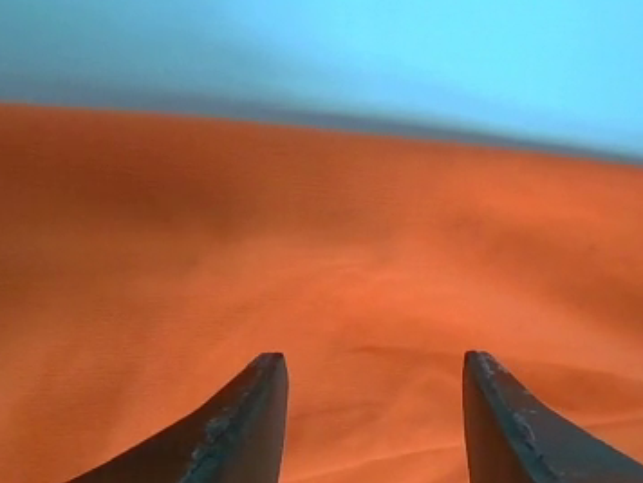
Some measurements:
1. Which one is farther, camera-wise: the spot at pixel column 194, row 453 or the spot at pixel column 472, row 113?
spot at pixel column 472, row 113
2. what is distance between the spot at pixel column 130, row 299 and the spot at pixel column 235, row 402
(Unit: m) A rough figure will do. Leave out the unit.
0.06
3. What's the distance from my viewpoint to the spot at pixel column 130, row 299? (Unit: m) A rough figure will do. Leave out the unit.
0.17
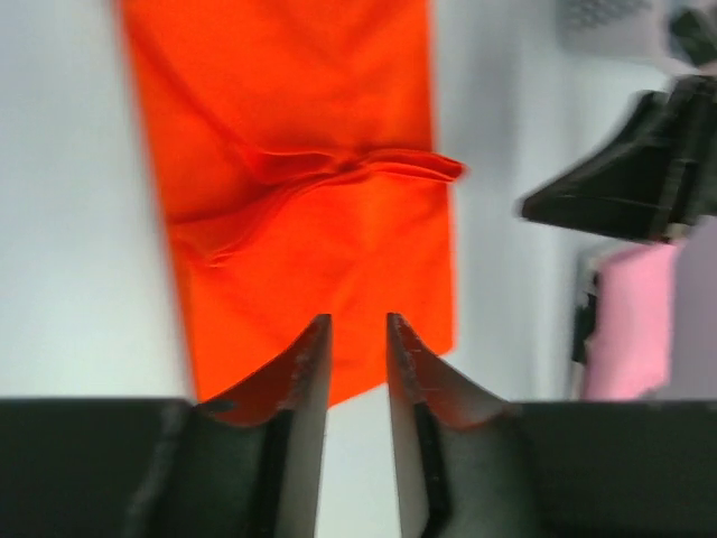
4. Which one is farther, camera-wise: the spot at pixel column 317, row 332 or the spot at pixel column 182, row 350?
spot at pixel column 182, row 350
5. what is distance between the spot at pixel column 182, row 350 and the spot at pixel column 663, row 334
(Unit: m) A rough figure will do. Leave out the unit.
0.67
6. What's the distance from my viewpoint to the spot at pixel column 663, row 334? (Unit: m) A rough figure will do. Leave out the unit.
0.64
